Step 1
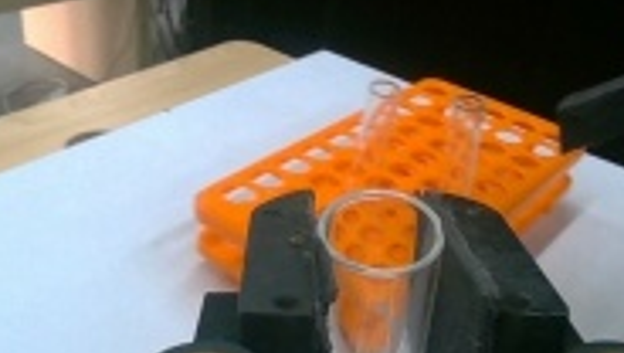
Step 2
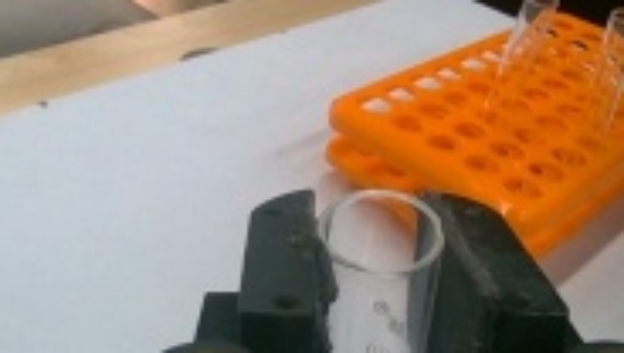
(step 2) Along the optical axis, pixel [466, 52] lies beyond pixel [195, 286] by 12.9 cm.
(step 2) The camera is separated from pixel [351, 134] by 37.4 cm.
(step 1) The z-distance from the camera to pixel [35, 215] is 42.9 cm.
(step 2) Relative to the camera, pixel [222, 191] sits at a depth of 38.8 cm.
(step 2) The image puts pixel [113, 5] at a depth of 225.6 cm.
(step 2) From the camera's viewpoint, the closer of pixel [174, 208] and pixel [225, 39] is pixel [174, 208].
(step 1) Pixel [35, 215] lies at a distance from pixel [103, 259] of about 6.0 cm.
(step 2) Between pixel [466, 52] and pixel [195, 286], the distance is 23.0 cm.
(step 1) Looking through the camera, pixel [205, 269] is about 40.3 cm away.
